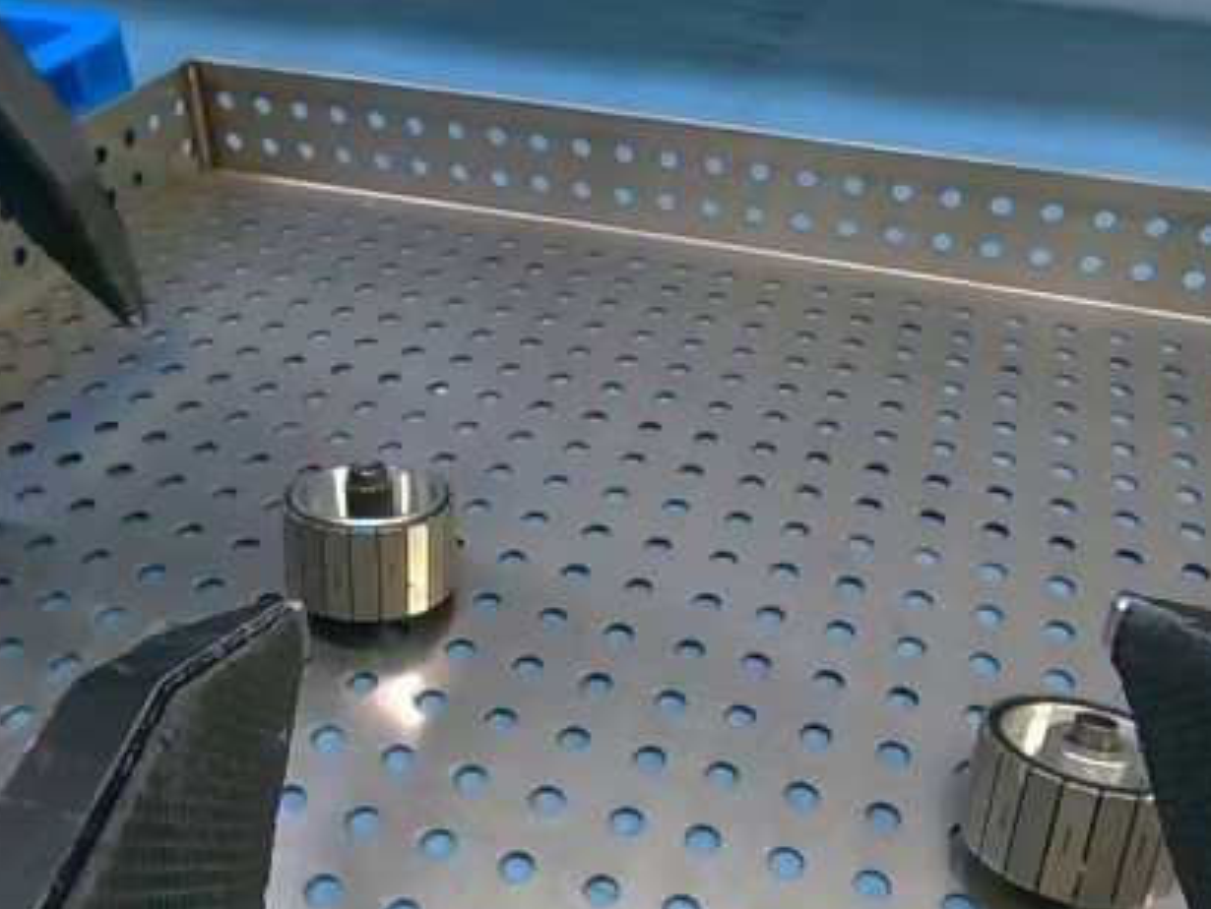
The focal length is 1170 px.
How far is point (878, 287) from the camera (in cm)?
36.3
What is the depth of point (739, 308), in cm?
35.2
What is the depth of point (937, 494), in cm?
28.3
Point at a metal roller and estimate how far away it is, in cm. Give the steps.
Location: (1058, 810)
Opposite edges: (1059, 900), (1088, 704)
Apparent span = √((1088 − 1059)² + (900 − 704)²) = 198 px
Real span ≈ 3.3 cm
Depth = focal length × real span / apparent span = 1170 × 3.3 / 198 = 19.5 cm
